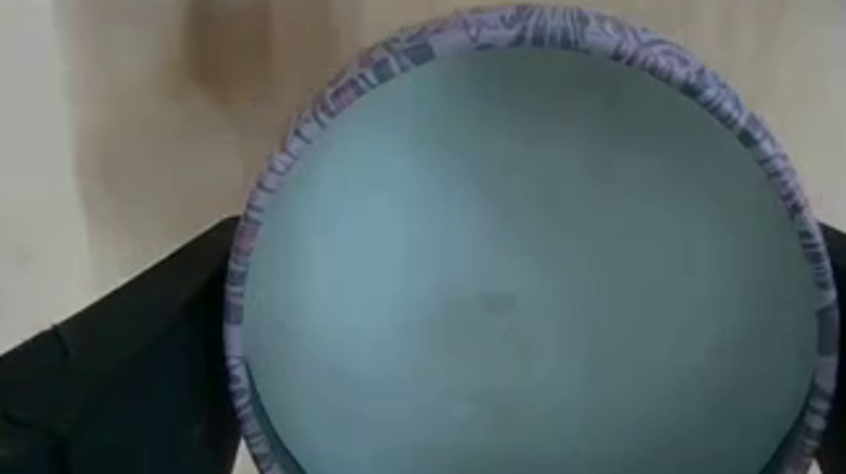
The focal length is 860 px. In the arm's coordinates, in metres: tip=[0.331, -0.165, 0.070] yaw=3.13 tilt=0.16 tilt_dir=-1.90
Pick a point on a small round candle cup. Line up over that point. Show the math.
Small round candle cup: pixel (527, 302)
Going straight down, the gripper lands at: (532, 265)
Offset right in the picture ≈ -0.003 m
Offset up in the picture ≈ 0.003 m
Picture right, in the arm's axes = (cos(yaw), sin(yaw)) = (cos(3.13), sin(3.13)) = (-1.000, 0.012)
Picture up, in the arm's axes = (-sin(yaw), cos(yaw)) = (-0.012, -1.000)
Move = offset right × picture right + offset up × picture up = -0.003 × (-1.000, 0.012) + 0.003 × (-0.012, -1.000) = (0.003, -0.003) m
New position = tip + move = (0.331, -0.165) + (0.003, -0.003) = (0.334, -0.168) m
Length of the move = √(0.003² + (-0.003)²) = 0.004 m
Already lined up (within 0.02 m)? 0.004 < 0.02, so yes
